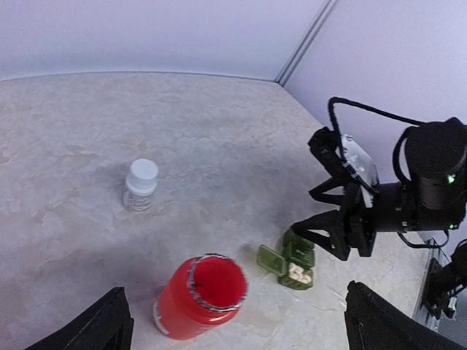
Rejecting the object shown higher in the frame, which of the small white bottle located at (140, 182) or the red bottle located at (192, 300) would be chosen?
the red bottle

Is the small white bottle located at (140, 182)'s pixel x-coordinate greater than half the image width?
no

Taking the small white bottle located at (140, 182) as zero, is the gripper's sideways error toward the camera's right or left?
right

